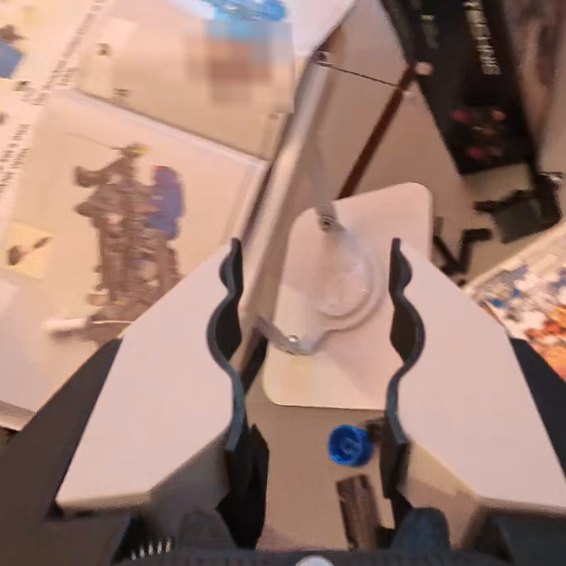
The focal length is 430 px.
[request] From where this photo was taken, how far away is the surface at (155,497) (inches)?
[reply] 2.5in.
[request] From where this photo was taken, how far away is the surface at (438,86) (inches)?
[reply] 12.6in.
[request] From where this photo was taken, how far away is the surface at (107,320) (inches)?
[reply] 9.2in.
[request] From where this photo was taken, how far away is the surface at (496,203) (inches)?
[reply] 13.9in.
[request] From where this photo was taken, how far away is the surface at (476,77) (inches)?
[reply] 11.8in.
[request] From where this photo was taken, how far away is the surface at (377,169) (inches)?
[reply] 18.4in.
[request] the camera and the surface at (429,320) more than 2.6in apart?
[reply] yes
